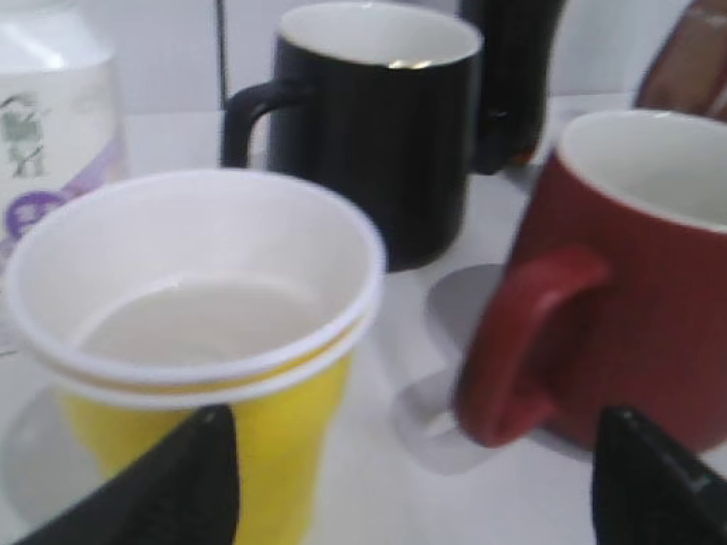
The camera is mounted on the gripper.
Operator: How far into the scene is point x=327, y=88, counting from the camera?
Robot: 9.7 in
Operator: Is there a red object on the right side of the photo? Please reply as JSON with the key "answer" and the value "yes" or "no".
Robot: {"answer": "yes"}
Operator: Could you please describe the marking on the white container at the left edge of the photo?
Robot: Purple and green printed design
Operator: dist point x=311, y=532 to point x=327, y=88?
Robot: 5.8 in
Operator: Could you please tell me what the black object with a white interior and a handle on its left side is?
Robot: A mug
